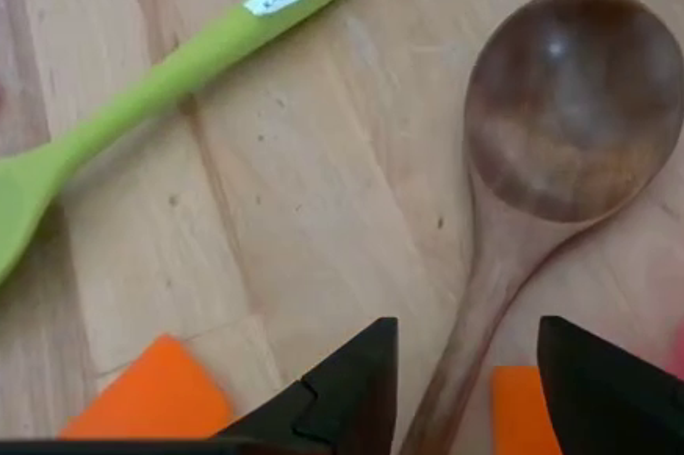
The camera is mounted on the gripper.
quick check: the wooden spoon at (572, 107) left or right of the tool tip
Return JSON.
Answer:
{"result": "right"}
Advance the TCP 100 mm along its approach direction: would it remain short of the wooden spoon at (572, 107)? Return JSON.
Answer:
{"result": false}
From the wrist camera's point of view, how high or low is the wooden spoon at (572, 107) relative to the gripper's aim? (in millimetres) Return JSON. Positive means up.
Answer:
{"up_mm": 43}
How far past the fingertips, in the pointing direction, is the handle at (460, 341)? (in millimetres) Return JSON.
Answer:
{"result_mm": 22}
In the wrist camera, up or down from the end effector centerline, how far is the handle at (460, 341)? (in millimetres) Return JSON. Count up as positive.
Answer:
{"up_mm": -15}
